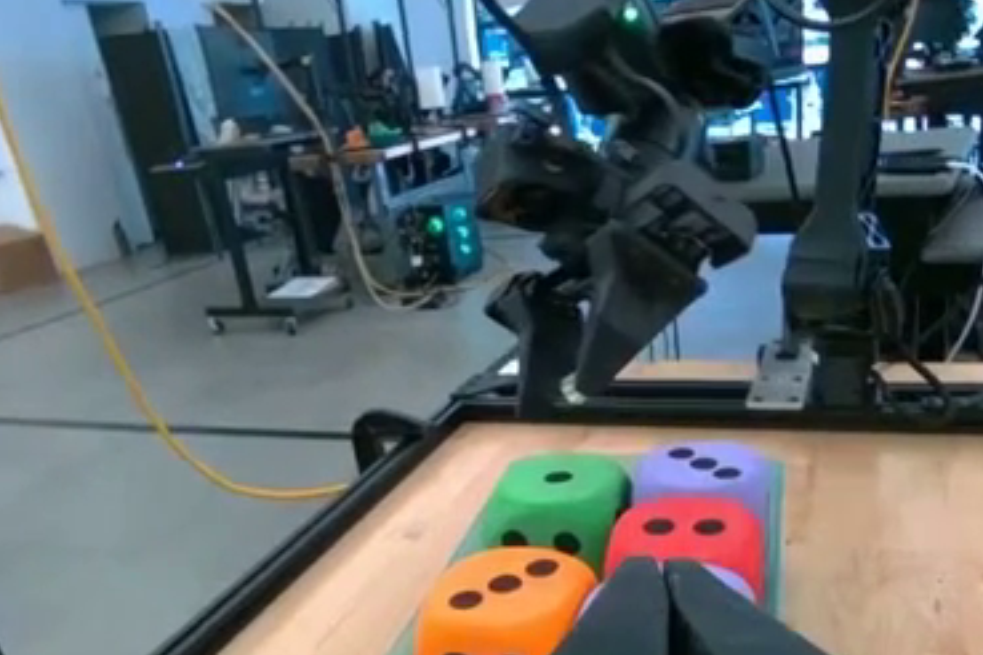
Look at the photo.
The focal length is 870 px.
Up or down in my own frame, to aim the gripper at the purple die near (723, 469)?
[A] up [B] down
[B]
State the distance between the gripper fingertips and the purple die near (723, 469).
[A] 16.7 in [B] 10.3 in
[A]
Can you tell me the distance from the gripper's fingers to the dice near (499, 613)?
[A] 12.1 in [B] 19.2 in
[A]
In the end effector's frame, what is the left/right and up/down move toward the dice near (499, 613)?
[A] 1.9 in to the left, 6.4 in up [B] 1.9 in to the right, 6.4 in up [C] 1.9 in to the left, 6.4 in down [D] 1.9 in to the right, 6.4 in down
[C]
